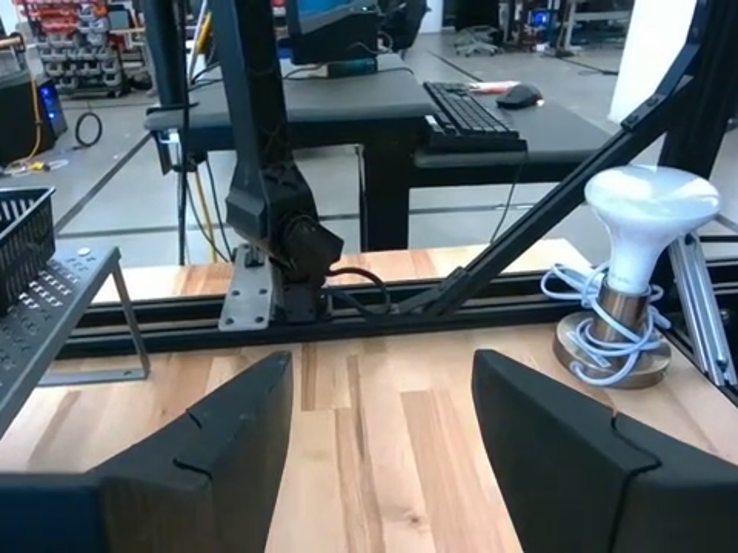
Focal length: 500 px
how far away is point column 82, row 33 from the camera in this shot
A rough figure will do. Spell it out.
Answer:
four hundred fifty centimetres
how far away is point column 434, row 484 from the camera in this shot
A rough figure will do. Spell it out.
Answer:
thirty-six centimetres
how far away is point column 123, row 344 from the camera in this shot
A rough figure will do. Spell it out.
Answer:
forty-eight centimetres
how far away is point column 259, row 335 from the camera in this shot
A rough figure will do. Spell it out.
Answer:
forty-nine centimetres
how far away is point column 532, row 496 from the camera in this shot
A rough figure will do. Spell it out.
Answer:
eight centimetres
